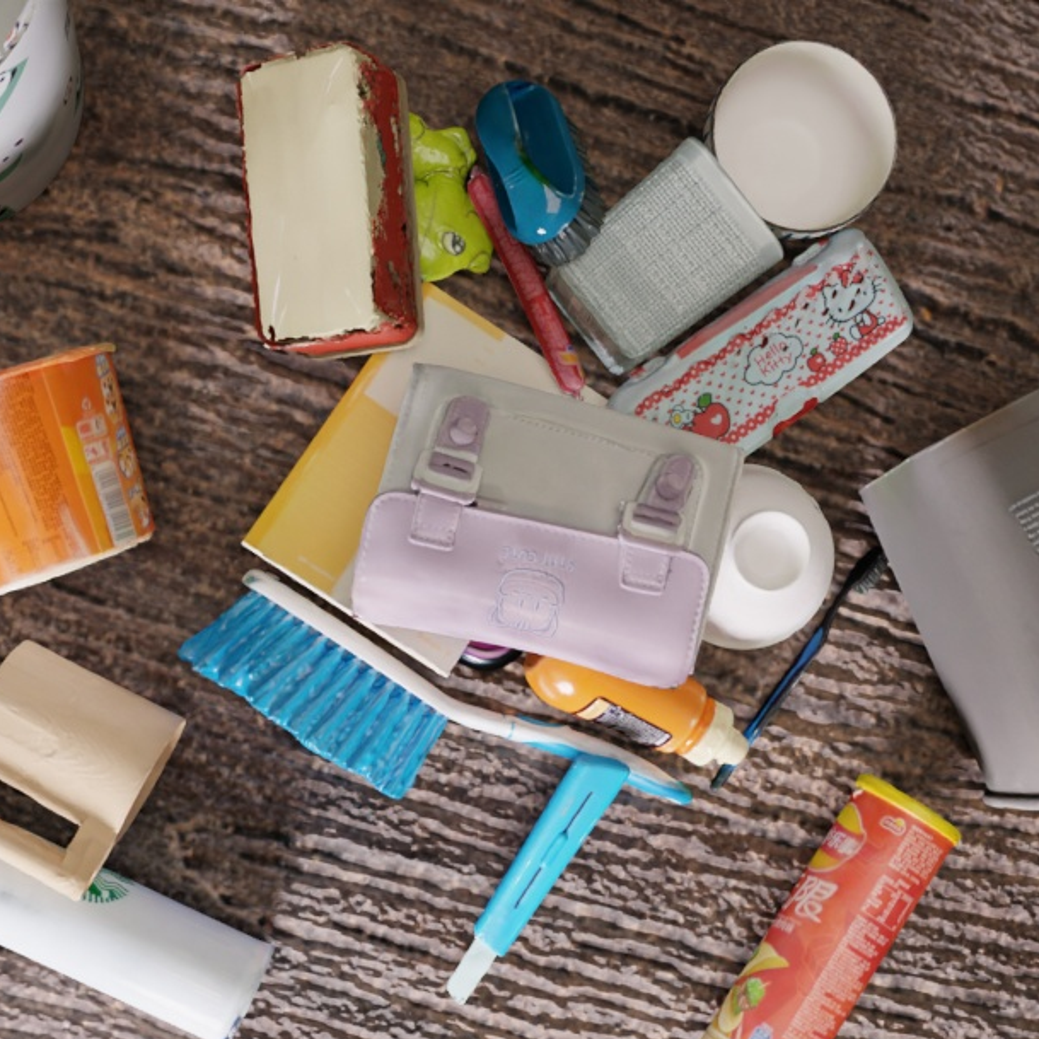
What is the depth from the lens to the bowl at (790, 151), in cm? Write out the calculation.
Opposite edges: (802, 41), (802, 238)
True size parallel to the image plane ≈ 12.2 cm
Apparent size = 238 − 41 = 197 px
Focal length ≈ 1570 px
Depth = focal length × true size ÷ apparent size = 1570 × 12.2 ÷ 197 = 97.2 cm
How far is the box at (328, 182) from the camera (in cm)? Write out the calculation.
Opposite edges: (316, 48), (342, 357)
True size parallel to the image plane ≈ 18.1 cm
Apparent size = √((342 − 316)² + (357 − 48)²) = 310 px
Depth = focal length × true size ÷ apparent size = 1570 × 18.1 ÷ 310 = 91.7 cm
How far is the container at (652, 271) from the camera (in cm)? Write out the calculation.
Opposite edges: (573, 327), (742, 194)
True size parallel to the image plane ≈ 13.0 cm
Apparent size = √((742 − 573)² + (327 − 194)²) = 215 px
Depth = focal length × true size ÷ apparent size = 1570 × 13.0 ÷ 215 = 94.9 cm
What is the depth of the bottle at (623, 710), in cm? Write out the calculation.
Opposite edges: (526, 658), (748, 747)
True size parallel to the image plane ≈ 14.7 cm
Apparent size = √((748 − 526)² + (747 − 658)²) = 239 px
Depth = focal length × true size ÷ apparent size = 1570 × 14.7 ÷ 239 = 96.6 cm
